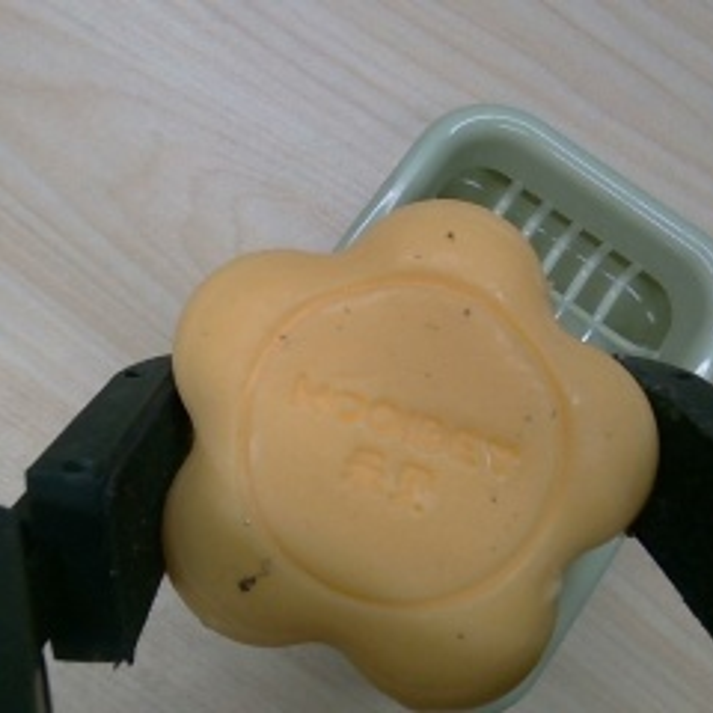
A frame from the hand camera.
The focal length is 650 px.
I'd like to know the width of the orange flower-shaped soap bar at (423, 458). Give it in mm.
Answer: 58mm
